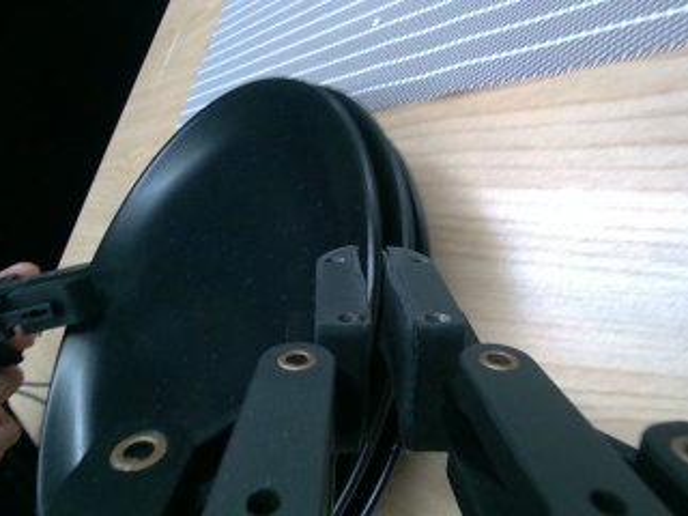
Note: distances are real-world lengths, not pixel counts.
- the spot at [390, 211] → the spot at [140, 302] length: 17.9 cm
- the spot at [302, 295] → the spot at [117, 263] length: 13.7 cm
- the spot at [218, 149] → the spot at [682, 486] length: 22.5 cm
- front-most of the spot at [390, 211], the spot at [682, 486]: the spot at [682, 486]
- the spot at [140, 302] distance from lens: 24.9 cm
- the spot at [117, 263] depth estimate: 26.0 cm
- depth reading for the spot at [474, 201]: 16.5 cm
